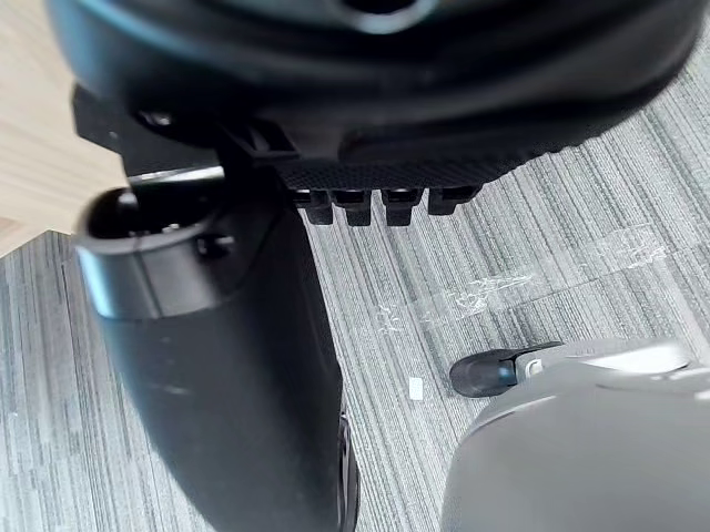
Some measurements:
1. What's the range from the camera to point (500, 349)? Use a full sentence.
The distance from the camera to point (500, 349) comes out to 22.0 inches.
2. What's farther from the viewpoint: point (570, 89) or point (6, 365)? Use a full sentence.
Between point (570, 89) and point (6, 365), the object deeper in the scene is point (6, 365).
3. How far away from the viewer does point (87, 336) sit? Tell me briefly.
Point (87, 336) appears at a camera distance of 32.3 inches.
4. In terms of depth, which comes first from the camera: point (619, 162) or point (296, 484)? Use a full sentence.
Comparing how far point (619, 162) and point (296, 484) are from the camera, the nearer is point (296, 484).
